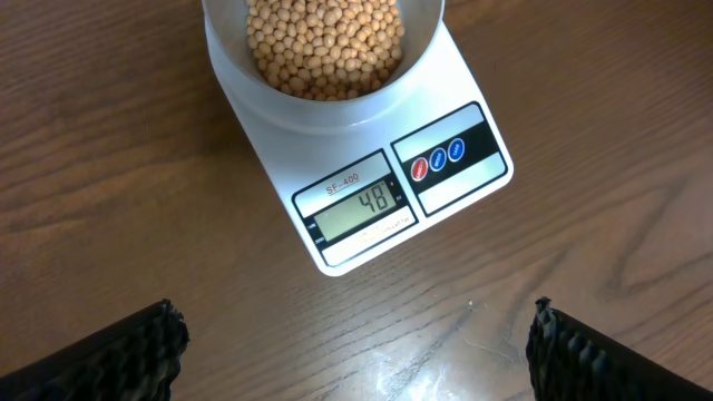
Can you measure the spot at pixel (80, 109) to the display at (373, 201)?

8.2 inches

Can you measure the spot at pixel (630, 104) to the round buttons at (437, 158)?

6.6 inches

Can you measure the spot at pixel (42, 27) to the spot at pixel (543, 203)?

14.6 inches

Can you measure the spot at pixel (20, 66) to the spot at pixel (111, 233)?

5.0 inches

Camera distance of the round buttons at (437, 158)?

9.5 inches

What's the depth of the display at (373, 201) in this frame?

9.4 inches

Does the spot at pixel (457, 294) lie beyond 7.5 inches of the camera?

Yep

Let me know the depth of the spot at pixel (80, 109).

9.5 inches

